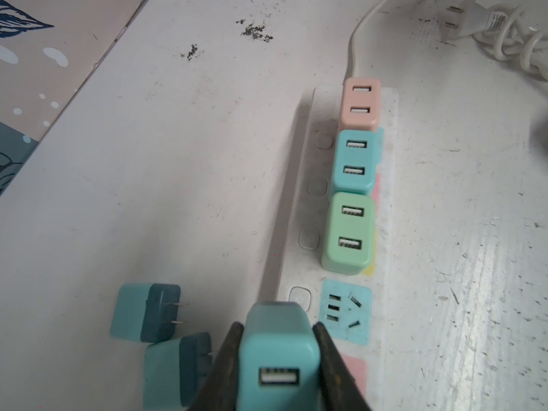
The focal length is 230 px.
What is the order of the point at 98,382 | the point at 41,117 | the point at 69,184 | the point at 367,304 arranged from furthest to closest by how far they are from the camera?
the point at 41,117
the point at 69,184
the point at 98,382
the point at 367,304

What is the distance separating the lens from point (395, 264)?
0.624ft

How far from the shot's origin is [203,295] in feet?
0.69

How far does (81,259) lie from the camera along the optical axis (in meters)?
0.25

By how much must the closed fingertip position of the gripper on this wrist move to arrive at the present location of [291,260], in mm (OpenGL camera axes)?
(13, 10, -81)

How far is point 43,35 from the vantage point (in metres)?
0.32

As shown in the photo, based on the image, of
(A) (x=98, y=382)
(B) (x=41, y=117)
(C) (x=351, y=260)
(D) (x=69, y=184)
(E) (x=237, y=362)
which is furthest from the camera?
(B) (x=41, y=117)

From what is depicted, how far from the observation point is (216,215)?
23.4 centimetres

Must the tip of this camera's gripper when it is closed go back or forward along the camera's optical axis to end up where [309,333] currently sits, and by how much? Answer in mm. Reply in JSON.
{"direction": "back", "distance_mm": 18}

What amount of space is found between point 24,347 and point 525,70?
54.3 cm

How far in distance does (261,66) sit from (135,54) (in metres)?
0.20

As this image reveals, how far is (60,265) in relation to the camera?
0.25 m

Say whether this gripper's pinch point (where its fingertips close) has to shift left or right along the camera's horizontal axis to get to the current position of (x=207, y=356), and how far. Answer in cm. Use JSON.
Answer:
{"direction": "left", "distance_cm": 5.3}

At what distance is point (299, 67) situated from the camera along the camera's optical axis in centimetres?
27.5

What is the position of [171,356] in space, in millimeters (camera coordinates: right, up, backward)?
(-75, -104, -174)

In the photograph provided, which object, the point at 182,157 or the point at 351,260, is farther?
the point at 182,157

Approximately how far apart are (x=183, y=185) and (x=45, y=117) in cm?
27.9

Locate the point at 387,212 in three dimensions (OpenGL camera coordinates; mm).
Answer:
(87, -5, -175)

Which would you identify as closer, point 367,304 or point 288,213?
point 367,304

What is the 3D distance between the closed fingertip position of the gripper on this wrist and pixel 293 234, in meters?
0.09

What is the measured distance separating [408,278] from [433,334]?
39 millimetres

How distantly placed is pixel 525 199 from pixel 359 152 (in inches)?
6.34

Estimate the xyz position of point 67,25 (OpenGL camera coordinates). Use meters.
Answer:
(-0.302, 0.246, -0.336)

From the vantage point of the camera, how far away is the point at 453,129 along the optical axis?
21.7 cm

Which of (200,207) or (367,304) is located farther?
(200,207)

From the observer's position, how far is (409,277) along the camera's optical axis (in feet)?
0.61

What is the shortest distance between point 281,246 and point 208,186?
0.10 metres
